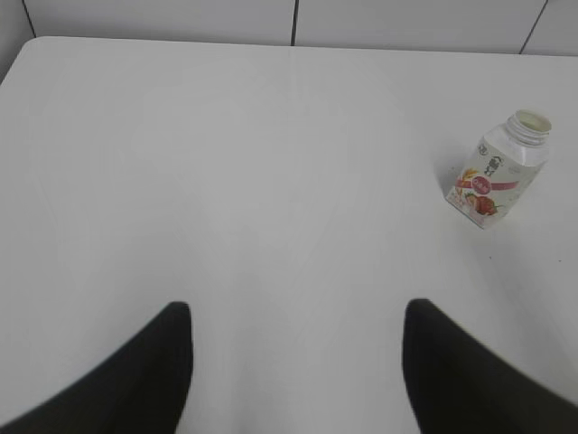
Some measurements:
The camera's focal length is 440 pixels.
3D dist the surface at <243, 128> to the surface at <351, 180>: 0.153 metres
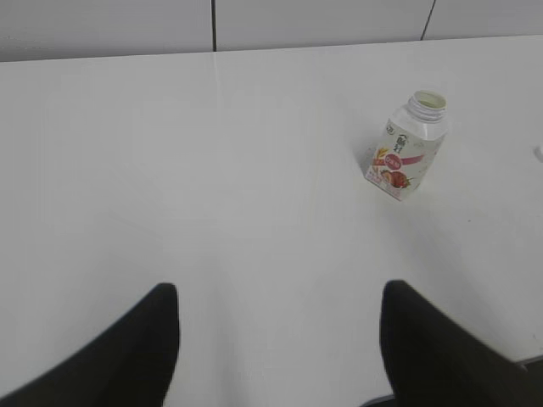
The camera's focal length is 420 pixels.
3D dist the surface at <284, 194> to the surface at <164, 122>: 0.204 metres
